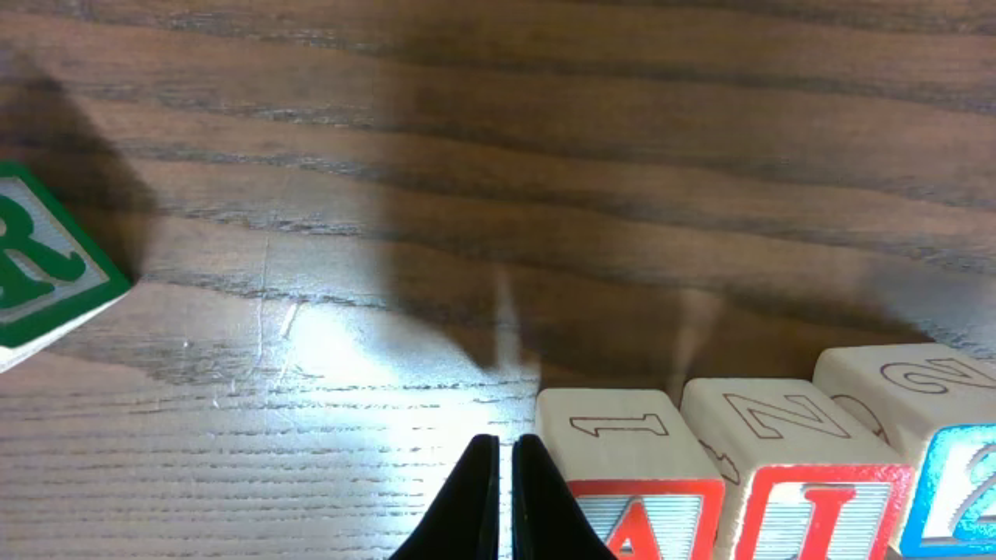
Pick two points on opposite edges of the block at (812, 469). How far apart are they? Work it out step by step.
True size ≈ 3.1 cm
Opposite edges: (729, 469), (909, 469)
Size in pixels = 909 - 729 = 180 px
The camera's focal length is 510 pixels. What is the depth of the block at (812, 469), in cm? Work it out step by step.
Distance from the camera = focal length * true size / size in pixels = 510 * 3.1 / 180 = 8.8 cm
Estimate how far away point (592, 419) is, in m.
0.100
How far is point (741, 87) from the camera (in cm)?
9.5
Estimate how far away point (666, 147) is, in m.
0.098
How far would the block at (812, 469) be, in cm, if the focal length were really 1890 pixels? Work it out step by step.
Distance from the camera = focal length * true size / size in pixels = 1890 * 3.1 / 180 = 32.5 cm
